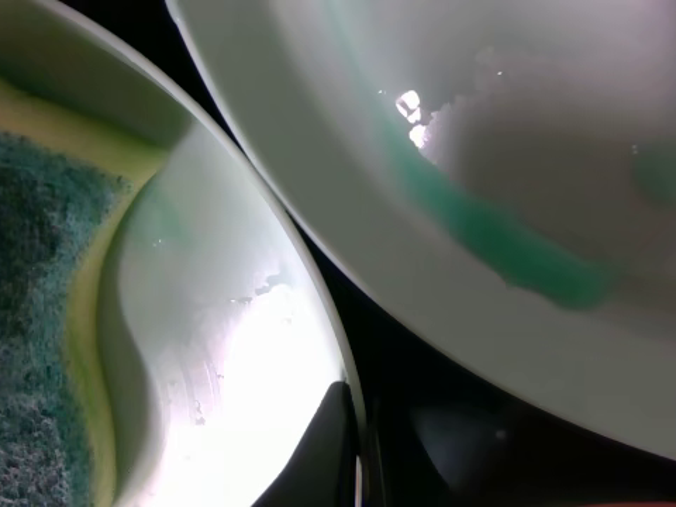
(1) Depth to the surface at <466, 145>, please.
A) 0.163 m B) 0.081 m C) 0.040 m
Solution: B
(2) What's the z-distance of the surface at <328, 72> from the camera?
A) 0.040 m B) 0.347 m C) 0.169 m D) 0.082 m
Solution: D
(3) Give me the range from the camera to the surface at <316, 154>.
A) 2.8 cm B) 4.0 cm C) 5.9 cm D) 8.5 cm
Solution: D
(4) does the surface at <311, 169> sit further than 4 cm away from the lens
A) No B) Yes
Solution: B
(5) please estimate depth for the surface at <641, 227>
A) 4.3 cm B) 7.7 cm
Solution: B
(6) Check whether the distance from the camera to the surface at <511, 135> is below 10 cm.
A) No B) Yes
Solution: B
